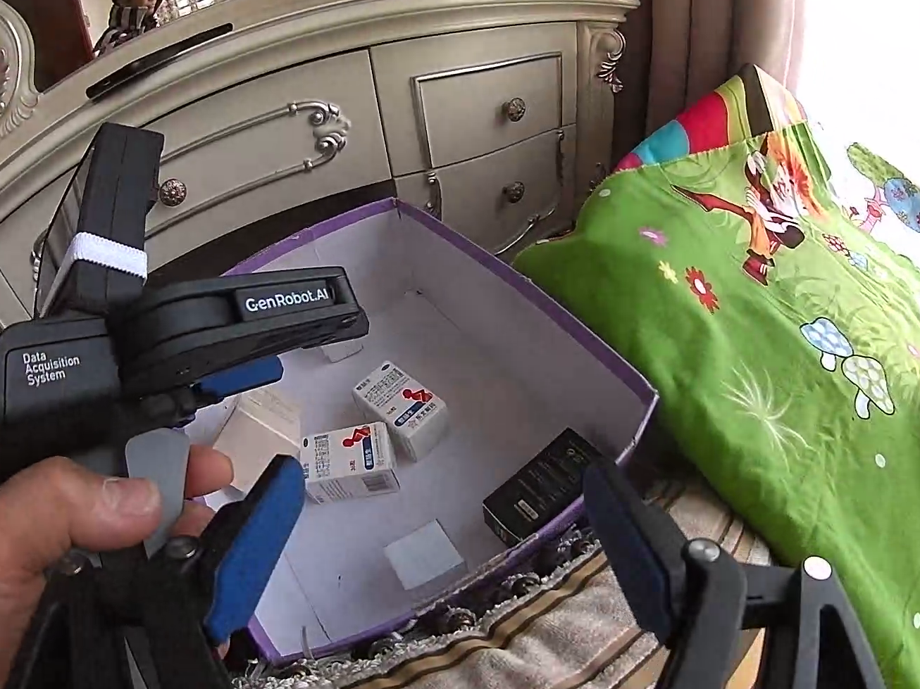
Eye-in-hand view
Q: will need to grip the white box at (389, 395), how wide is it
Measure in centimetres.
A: The real-world width of the white box at (389, 395) is close to 4.1 centimeters.
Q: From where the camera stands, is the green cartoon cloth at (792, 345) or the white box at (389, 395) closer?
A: In the depth comparison of the green cartoon cloth at (792, 345) and the white box at (389, 395), the closer one is the green cartoon cloth.
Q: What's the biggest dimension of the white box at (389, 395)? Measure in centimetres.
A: The estimated length of the white box at (389, 395) is 7.5 centimeters.
